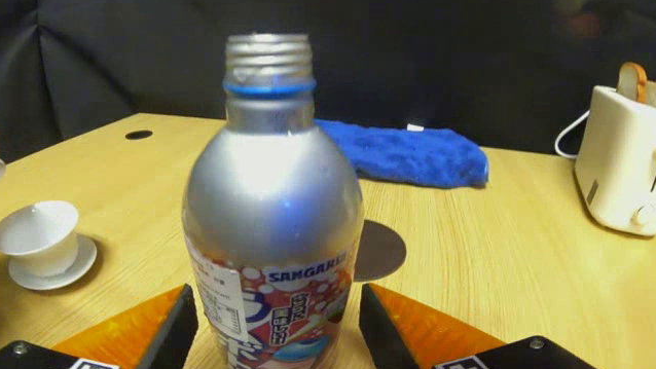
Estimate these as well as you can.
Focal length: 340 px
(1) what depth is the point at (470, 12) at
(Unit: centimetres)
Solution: 37.7
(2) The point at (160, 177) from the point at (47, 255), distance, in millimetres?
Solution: 248
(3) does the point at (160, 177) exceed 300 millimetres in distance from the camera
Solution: yes
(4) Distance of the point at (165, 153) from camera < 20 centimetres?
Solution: no
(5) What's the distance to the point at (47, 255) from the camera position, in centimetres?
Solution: 18.2
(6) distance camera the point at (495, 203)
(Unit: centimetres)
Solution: 35.9
